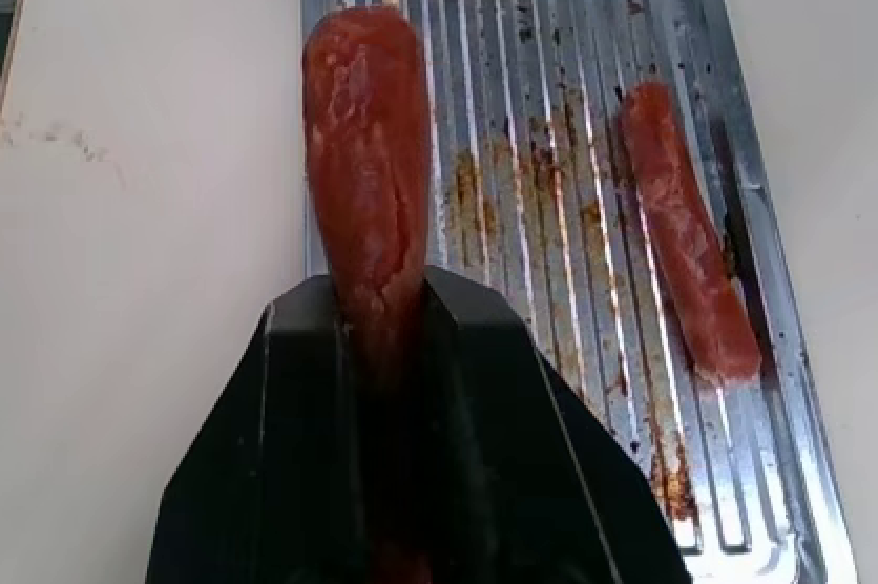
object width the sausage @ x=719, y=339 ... 2 cm
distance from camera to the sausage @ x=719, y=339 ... 24 cm
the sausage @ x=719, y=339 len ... 9 cm
